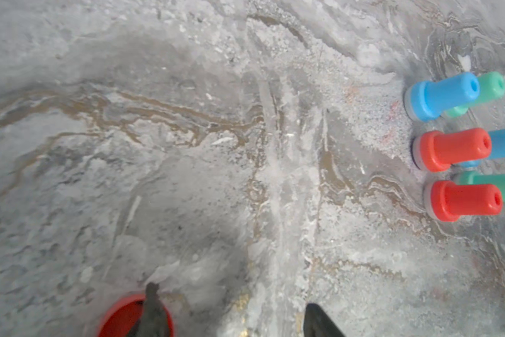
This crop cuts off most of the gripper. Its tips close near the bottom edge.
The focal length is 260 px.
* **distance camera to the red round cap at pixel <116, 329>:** 3.5 inches
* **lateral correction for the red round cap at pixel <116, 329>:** left: 1.6 inches
